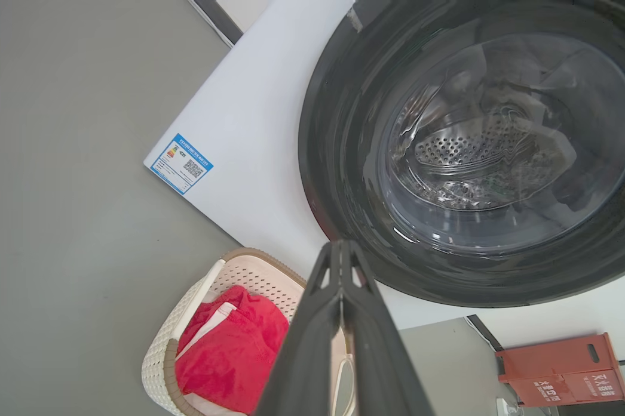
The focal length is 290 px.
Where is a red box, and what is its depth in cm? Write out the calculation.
Pixel: (563, 370)
Edge pixels: (504, 383), (619, 367)
Size in the image = sqrt((619 - 504)^2 + (383 - 367)^2) = 116 px
Physical size: about 39.9 cm
Distance = focal length * physical size / size in the image = 290 * 39.9 / 116 = 99.8 cm
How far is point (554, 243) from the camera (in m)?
0.406
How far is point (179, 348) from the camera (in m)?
0.405
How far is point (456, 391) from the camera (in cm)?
92.2
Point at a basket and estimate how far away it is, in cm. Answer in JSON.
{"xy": [232, 280], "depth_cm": 47.0}
